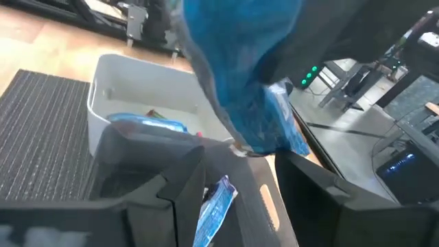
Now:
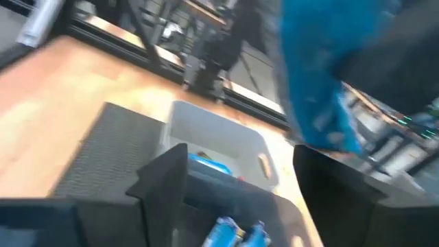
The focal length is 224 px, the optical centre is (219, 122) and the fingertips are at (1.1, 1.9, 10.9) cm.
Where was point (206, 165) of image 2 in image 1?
[155, 125]
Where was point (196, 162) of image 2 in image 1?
[141, 124]
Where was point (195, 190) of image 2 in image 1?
[140, 154]
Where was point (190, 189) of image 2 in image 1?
[132, 154]
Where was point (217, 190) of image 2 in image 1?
[168, 150]
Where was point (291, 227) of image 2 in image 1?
[257, 177]
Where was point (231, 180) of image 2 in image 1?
[185, 138]
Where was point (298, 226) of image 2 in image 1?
[265, 175]
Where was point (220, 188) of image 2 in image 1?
[172, 147]
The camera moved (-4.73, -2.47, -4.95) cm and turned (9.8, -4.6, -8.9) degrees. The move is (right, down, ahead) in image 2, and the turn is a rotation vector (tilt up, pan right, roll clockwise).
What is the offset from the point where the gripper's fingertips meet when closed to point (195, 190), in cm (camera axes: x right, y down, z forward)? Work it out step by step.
In image 1: (140, 154)
Lens distortion: small
With the camera's turn undone = (140, 154) rotated by (-9.8, 4.6, 8.9) degrees = (150, 181)
Parallax in x = 150 - 195 = -45 px
Pixels from centre = 150 - 219 = -69 px
Depth = (focal length * move right - pixels from centre * move ahead) / parallax = (224 * (-4.73) - (-69) * (-4.95)) / (-45) = (-1059.52 - 341.55) / (-45) = -1401.07 / (-45) = 31.1 cm
Right of the camera ≈ -3.5 cm
Down from the camera ≈ 9.4 cm
From the fingertips = (right, down, depth) - fingertips = (-3.5, 9.4, 31.1) - (1.1, 1.9, 10.9) = (-4.6, 7.5, 20.2) cm
If I closed now, would that point be between the fingertips? no
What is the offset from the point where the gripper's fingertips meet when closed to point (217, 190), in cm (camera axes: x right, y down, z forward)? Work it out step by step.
In image 1: (168, 150)
Lens distortion: small
With the camera's turn undone = (168, 150) rotated by (-9.8, 4.6, 8.9) degrees = (178, 182)
Parallax in x = 178 - 217 = -39 px
Pixels from centre = 178 - 219 = -41 px
Depth = (focal length * move right - pixels from centre * move ahead) / parallax = (224 * (-4.73) - (-41) * (-4.95)) / (-39) = (-1059.52 - 202.95) / (-39) = -1262.47 / (-39) = 32.4 cm
Right of the camera = (x - centre x) * depth / focal length = (217 - 219) * 32.4 / 224 = -0.3 cm
Down from the camera = (y - centre y) * depth / focal length = (190 - 122) * 32.4 / 224 = 9.8 cm
From the fingertips = (right, down, depth) - fingertips = (-0.3, 9.8, 32.4) - (1.1, 1.9, 10.9) = (-1.4, 7.9, 21.5) cm
If I closed now, would that point be between the fingertips? no
